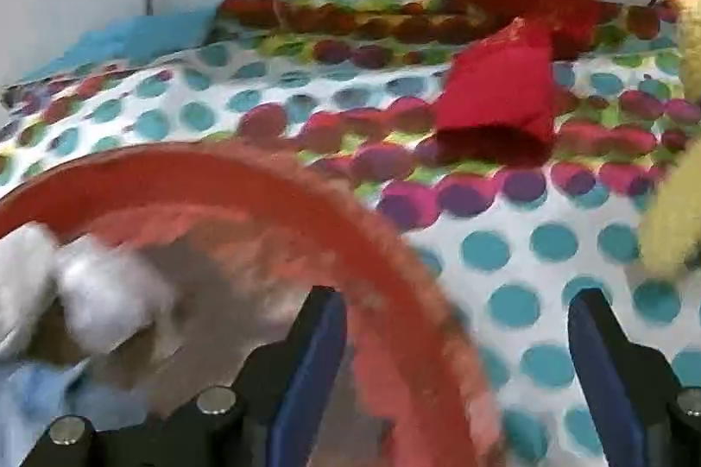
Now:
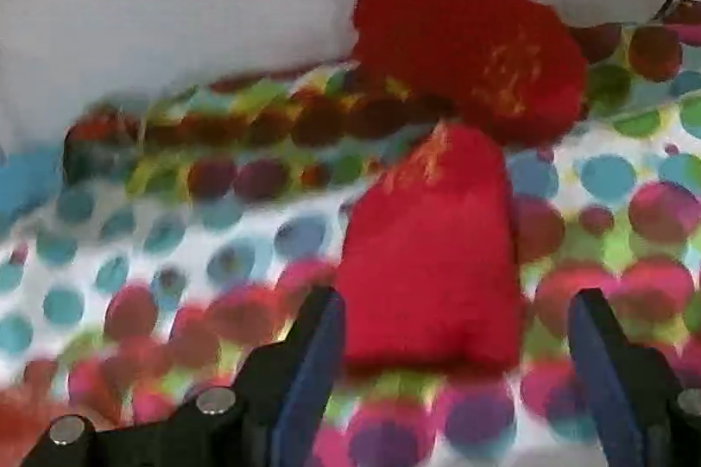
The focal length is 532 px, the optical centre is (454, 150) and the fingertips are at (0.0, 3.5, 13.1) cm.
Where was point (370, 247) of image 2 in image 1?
[464, 77]
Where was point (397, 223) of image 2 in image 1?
[487, 60]
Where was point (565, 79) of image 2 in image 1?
[587, 19]
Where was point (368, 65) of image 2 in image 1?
out of view
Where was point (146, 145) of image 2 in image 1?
[283, 22]
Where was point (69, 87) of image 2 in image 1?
out of view
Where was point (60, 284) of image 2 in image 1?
[197, 101]
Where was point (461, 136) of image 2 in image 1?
[530, 22]
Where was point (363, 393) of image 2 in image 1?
[448, 170]
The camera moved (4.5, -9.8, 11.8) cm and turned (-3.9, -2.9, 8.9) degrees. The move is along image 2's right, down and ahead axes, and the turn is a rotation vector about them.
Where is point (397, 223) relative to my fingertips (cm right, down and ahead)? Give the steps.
In image 1: (487, 60)
Lens distortion: small
Without the rotation = (487, 60) rotated by (3.9, 2.9, -8.9) degrees = (497, 16)
Shift in y = 16 - 223 = -207 px
Pixels from centre = 16 - 150 = -134 px
Depth = (focal length · move down - pixels from centre · move ahead) / shift = (532 · (-9.8) - (-134) · 11.8) / (-207) = (-5213.6 - (-1581.2)) / (-207) = -3632.4 / (-207) = 17.5 cm
Right of the camera = (x - centre x) · depth / focal length = (397 - 454) · 17.5 / 532 = -1.9 cm
Down from the camera = (y - centre y) · depth / focal length = (223 - 150) · 17.5 / 532 = 2.4 cm
Offset = (right, down, depth) - fingertips = (-1.9, 2.4, 17.5) - (0.0, 3.5, 13.1) = (-1.9, -1.1, 4.4) cm
Would closing now pinch that exact spot? no
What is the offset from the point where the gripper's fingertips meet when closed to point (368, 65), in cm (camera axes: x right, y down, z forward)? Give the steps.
In image 1: out of view, so can't triangulate
Depth by eye ≈ 23.7 cm
Right of the camera = (x - centre x) · depth / focal length = (368 - 454) · 23.7 / 532 = -3.8 cm
Down from the camera = (y - centre y) · depth / focal length = (65 - 150) · 23.7 / 532 = -3.8 cm
Offset = (right, down, depth) - fingertips = (-3.8, -3.8, 23.7) - (0.0, 3.5, 13.1) = (-3.8, -7.3, 10.6) cm
Would closing now pinch that exact spot? no
